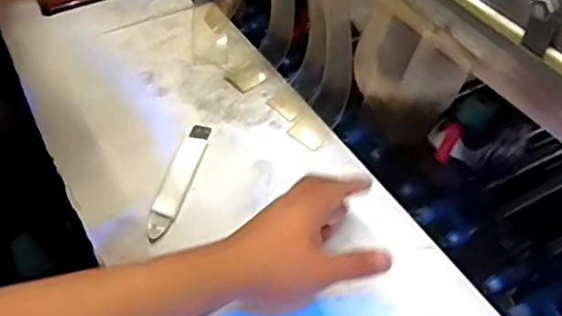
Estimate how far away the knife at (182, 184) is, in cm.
66.9
